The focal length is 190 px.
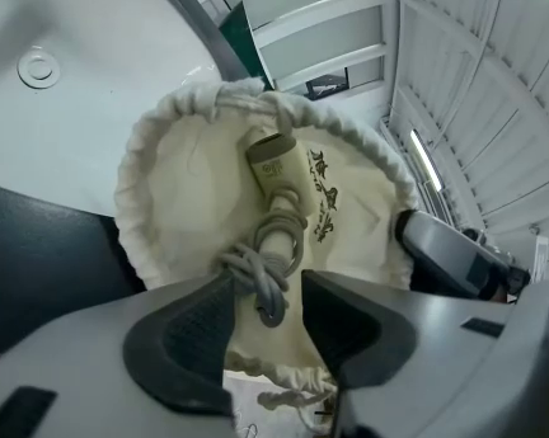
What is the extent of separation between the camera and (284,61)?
2.341 m

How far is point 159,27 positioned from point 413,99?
12.901 ft

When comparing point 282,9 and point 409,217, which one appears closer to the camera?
point 409,217

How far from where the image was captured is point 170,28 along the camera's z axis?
0.157 meters

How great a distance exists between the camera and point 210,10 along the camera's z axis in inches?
53.64

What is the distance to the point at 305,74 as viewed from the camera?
2574 mm

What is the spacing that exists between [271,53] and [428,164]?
309.5cm

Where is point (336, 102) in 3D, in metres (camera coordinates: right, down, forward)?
(1.242, -2.227, 3.194)

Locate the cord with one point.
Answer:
[272,254]

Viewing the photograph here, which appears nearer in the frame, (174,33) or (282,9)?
(174,33)

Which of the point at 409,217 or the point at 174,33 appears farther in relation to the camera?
the point at 174,33

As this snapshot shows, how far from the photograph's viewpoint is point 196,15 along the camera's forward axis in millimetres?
177

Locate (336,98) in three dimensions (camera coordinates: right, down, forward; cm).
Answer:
(125.3, -231.6, 318.8)

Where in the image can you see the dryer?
(272, 163)

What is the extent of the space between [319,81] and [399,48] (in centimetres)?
151.1

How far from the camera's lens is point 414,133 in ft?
8.842

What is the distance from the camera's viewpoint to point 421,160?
3.234 meters

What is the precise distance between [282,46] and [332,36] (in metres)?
0.785

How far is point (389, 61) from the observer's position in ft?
7.730
